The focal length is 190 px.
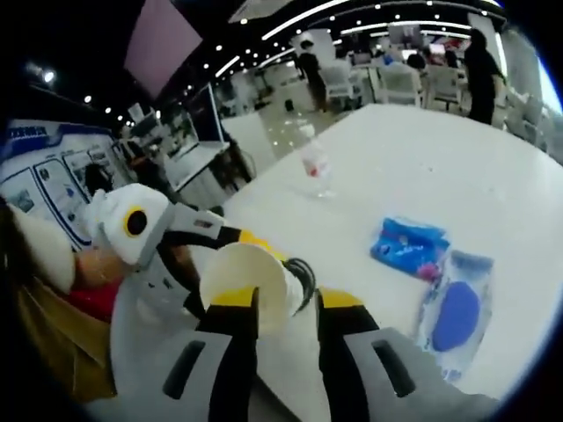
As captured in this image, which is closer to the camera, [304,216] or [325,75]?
[304,216]

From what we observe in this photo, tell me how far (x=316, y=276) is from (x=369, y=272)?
0.302 ft

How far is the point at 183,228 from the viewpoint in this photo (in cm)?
16.7

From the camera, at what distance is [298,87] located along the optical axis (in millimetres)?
3920

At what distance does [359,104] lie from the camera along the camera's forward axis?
2723 millimetres

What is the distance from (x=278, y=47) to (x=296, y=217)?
5.165 meters

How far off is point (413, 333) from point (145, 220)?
0.348 metres

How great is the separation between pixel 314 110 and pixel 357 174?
4.038 metres

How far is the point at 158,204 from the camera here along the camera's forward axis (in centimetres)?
14.6

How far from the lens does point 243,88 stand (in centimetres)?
410.7

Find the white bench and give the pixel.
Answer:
(457, 176)

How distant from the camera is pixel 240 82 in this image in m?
4.014

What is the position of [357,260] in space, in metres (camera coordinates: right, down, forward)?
(0.127, 0.094, 0.301)

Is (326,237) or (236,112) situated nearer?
(326,237)

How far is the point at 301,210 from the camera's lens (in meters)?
0.450

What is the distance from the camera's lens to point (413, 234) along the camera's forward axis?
0.844ft

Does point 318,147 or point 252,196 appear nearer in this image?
point 318,147

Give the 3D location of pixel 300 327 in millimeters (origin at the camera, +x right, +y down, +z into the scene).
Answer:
(24, 187, 247)
